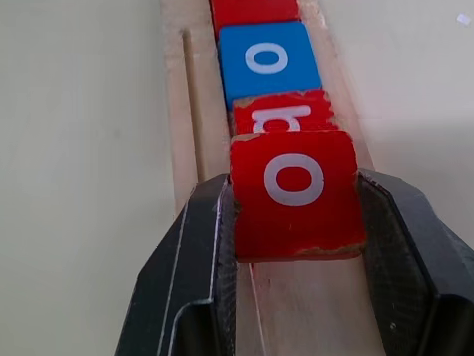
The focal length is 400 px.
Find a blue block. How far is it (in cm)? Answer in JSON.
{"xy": [266, 57], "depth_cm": 13.3}
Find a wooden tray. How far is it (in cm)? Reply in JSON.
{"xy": [308, 339], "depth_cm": 9.7}
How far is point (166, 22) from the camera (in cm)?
14.9
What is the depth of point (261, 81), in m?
0.13
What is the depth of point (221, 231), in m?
0.07
